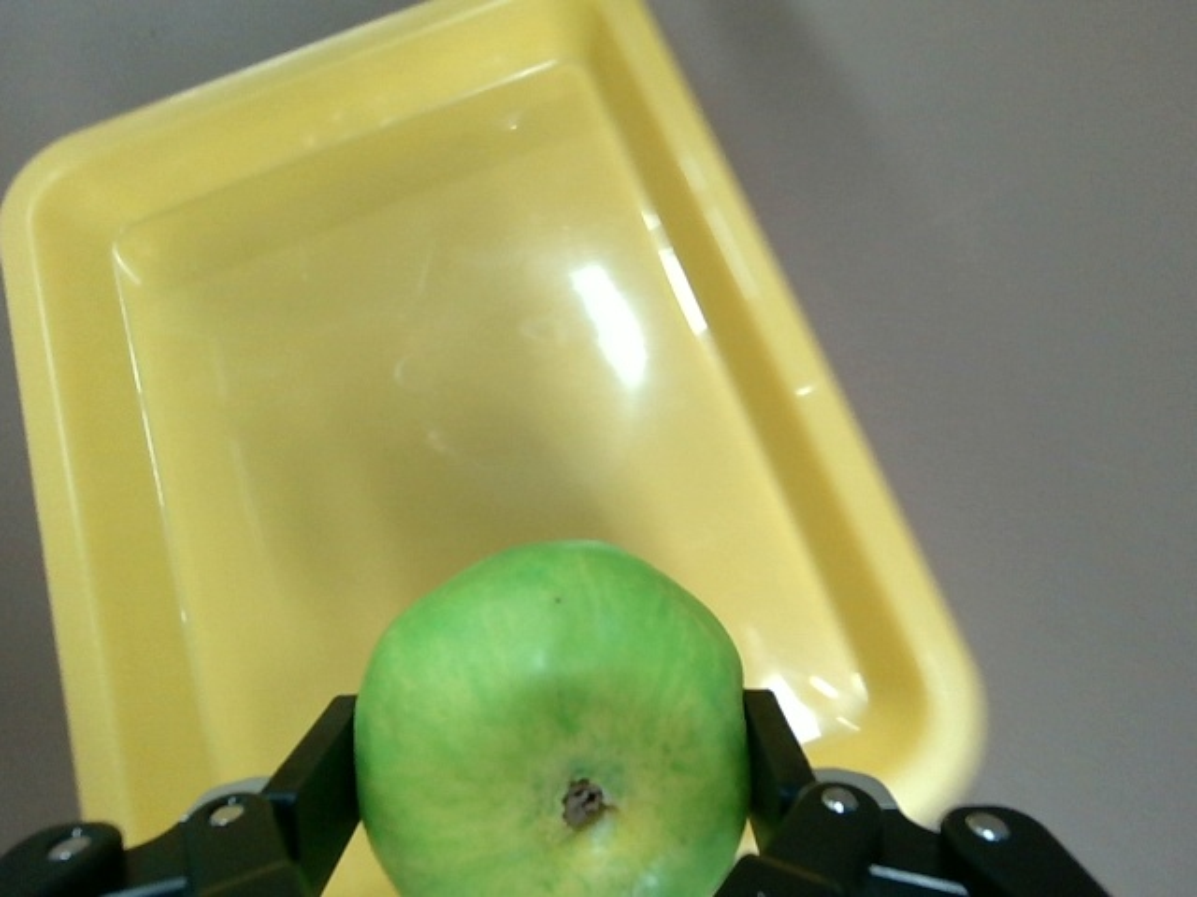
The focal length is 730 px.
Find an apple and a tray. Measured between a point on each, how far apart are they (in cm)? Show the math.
Apple: at (550, 714), depth: about 10.9 cm
Tray: at (388, 307), depth: about 28.4 cm
Offset across the image: about 12.3 cm
Depth offset = 28.4 - 10.9 = 17.5 cm
Straight-line distance = sqrt(offset across the image^2 + depth offset^2) = sqrt(12.3^2 + 17.5^2) = 21.4 cm
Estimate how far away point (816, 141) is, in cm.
29.4
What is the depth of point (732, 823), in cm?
11.6
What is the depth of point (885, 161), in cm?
28.9
